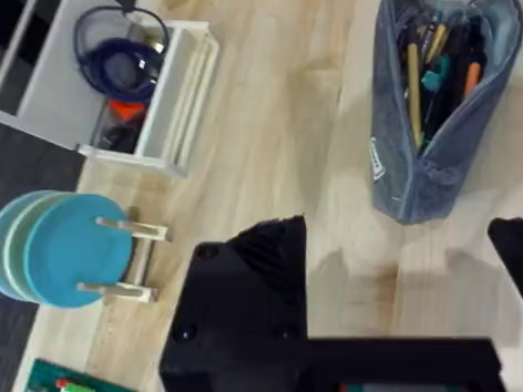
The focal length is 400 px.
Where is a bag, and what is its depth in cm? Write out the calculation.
Position in the image: (419, 177)
Edge pixels: (373, 105), (493, 109)
Size in pixels = √((493 - 373)² + (109 - 105)²) = 120 px
True size ≈ 10.2 cm
Distance = focal length · true size / size in pixels = 400 · 10.2 / 120 = 34.0 cm
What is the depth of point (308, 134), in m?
0.454
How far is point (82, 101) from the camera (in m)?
0.453
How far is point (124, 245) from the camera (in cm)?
45.0
